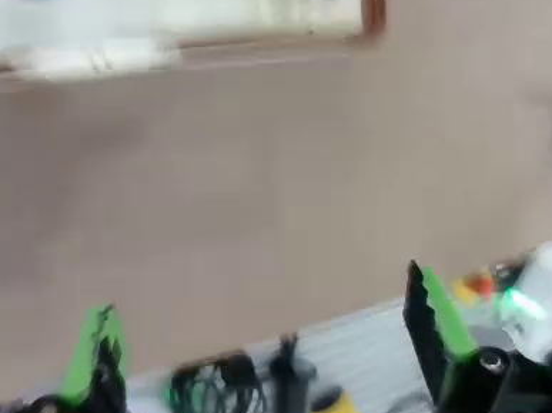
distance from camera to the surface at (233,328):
23.0 inches
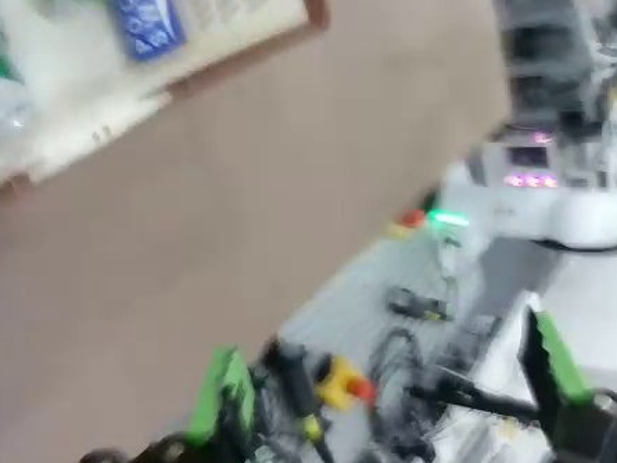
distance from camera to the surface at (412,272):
43.6 inches
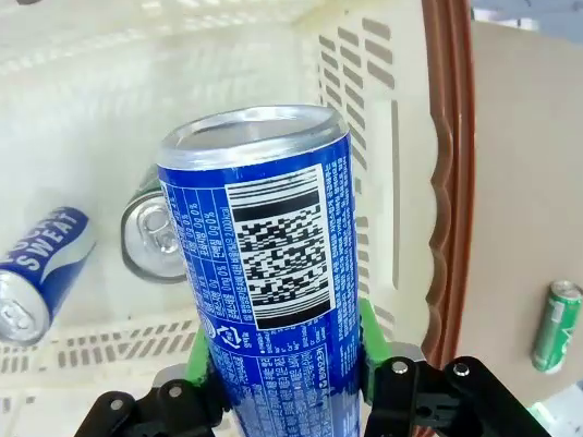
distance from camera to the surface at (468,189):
5.7 inches
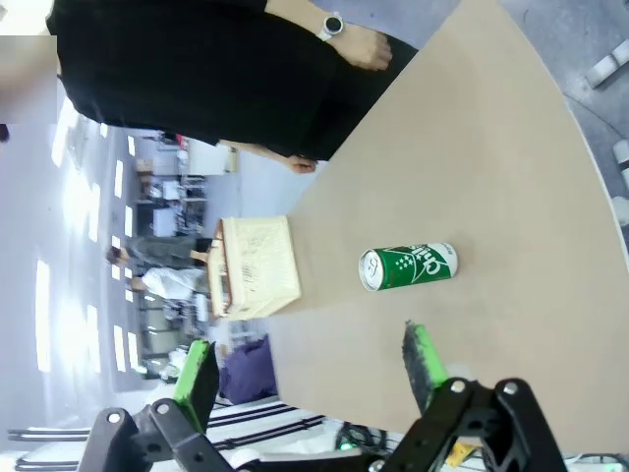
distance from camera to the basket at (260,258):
39.1 inches
